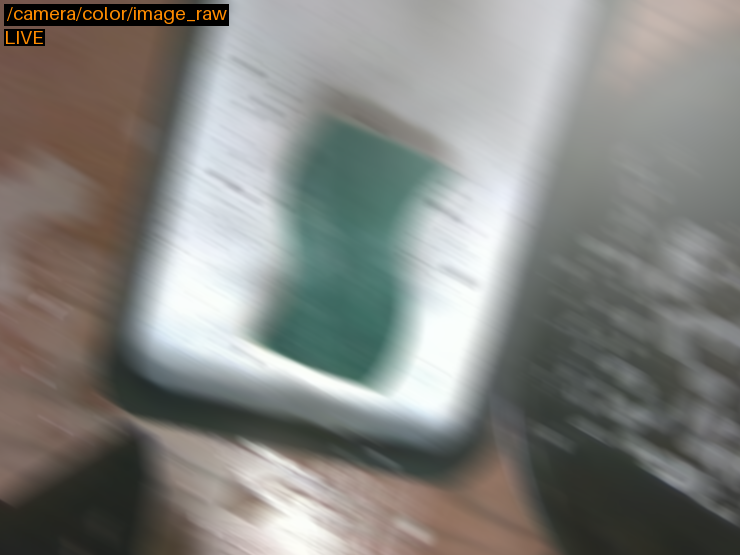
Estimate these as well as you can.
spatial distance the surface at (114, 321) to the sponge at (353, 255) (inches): 4.7
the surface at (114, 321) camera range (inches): 9.2
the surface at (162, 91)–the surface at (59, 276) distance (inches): 4.2
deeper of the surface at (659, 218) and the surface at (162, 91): surface at (659, 218)
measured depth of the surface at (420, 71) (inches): 9.8
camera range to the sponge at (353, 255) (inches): 9.4
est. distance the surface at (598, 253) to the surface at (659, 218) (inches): 1.5
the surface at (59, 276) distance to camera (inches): 9.7
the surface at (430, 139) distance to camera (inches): 10.0
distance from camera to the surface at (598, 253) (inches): 10.8
